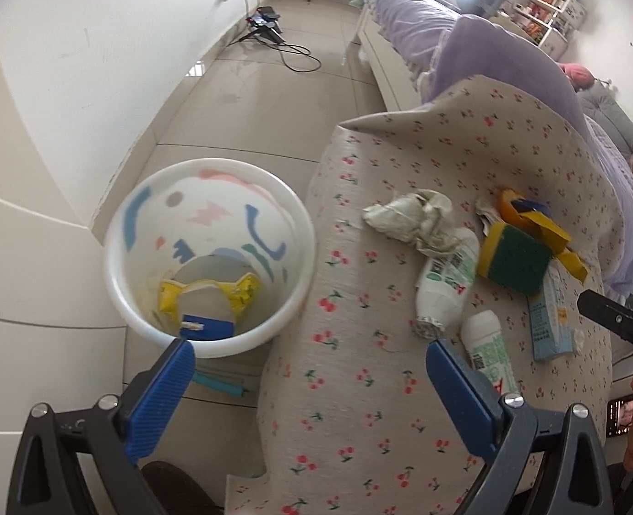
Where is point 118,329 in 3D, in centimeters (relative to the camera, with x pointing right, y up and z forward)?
(-34.2, -12.3, 38.9)

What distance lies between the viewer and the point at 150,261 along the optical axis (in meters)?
0.28

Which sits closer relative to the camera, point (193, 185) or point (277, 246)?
point (193, 185)

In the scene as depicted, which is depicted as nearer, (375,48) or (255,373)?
(255,373)

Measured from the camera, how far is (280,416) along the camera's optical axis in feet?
0.59

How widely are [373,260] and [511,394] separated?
17.7cm

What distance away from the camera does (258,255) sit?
0.37 metres

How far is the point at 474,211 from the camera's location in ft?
1.00

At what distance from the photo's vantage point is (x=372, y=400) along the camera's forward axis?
0.18 metres

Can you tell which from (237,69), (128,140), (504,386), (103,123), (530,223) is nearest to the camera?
(504,386)

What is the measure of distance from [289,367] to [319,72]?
1.18 m

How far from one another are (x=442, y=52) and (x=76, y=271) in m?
0.55

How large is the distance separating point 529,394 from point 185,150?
2.770 feet

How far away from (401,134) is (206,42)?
0.94m

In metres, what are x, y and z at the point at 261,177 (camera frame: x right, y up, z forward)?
(-0.054, 0.079, 0.268)

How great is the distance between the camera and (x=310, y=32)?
1.27 meters

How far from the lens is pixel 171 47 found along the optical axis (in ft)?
1.76

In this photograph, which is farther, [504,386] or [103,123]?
[103,123]

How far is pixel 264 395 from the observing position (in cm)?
25.3

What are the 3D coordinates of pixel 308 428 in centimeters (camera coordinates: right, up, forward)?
(-0.5, -11.5, 16.4)

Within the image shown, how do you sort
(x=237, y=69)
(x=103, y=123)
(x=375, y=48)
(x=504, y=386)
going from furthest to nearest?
(x=375, y=48) > (x=237, y=69) > (x=103, y=123) > (x=504, y=386)

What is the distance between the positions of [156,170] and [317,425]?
0.68 meters

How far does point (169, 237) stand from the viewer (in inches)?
12.09
